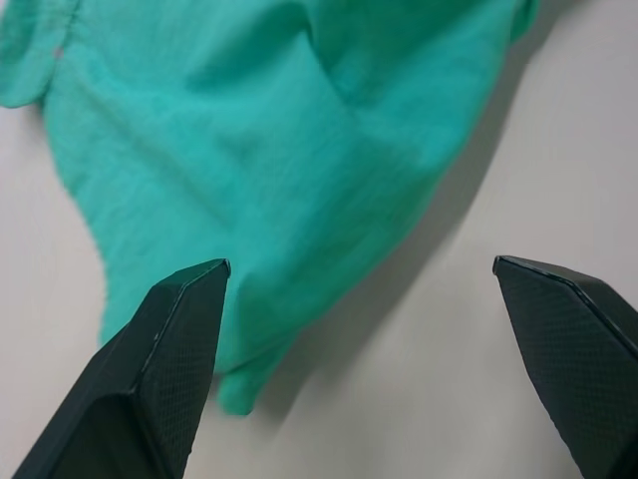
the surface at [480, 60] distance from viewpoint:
4 inches
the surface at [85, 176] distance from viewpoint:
7 inches
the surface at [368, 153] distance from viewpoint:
4 inches
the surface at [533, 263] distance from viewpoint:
4 inches
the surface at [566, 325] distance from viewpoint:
3 inches
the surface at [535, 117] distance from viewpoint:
5 inches
